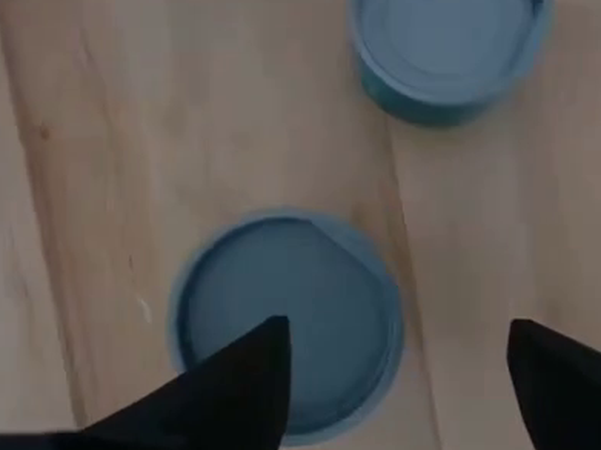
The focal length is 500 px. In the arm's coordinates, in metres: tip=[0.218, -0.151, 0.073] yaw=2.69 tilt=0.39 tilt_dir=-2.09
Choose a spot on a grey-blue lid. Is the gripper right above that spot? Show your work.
Grey-blue lid: at (338, 320)
Where the gripper would land: (399, 333)
Error right in the picture ≈ -0.017 m
Error up in the picture ≈ 0.004 m
Picture right, in the arm's axes = (cos(yaw), sin(yaw)) = (cos(2.69), sin(2.69)) = (-0.900, 0.436)
Picture up, in the arm's axes = (-sin(yaw), cos(yaw)) = (-0.436, -0.900)
Move = error right × picture right + error up × picture up = -0.017 × (-0.900, 0.436) + 0.004 × (-0.436, -0.900) = (0.014, -0.011) m
Target = tip + move = (0.218, -0.151) + (0.014, -0.011) = (0.232, -0.162) m
Length of the move = √(0.014² + (-0.011)²) = 0.018 m
Lined up (within 0.02 m)? 0.018 < 0.02, so yes
